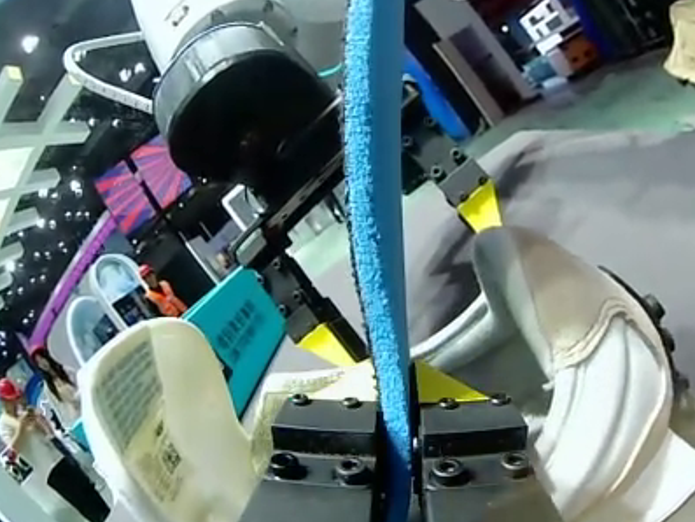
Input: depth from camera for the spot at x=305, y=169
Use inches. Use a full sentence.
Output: The z-distance from the camera to the spot at x=305, y=169 is 7.5 in.
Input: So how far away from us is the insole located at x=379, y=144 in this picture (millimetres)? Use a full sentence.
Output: The insole located at x=379, y=144 is at a depth of 67 mm.
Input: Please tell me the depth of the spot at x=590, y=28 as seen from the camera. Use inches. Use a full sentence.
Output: Looking through the camera, the spot at x=590, y=28 is about 137.8 in away.
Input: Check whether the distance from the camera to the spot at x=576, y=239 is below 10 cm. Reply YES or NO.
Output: NO.
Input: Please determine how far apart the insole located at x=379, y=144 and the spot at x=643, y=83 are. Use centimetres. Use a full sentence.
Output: A straight line from the insole located at x=379, y=144 to the spot at x=643, y=83 would be 397.3 cm long.
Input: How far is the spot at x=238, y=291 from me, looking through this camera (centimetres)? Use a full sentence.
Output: The distance from the camera to the spot at x=238, y=291 is 61.4 cm.
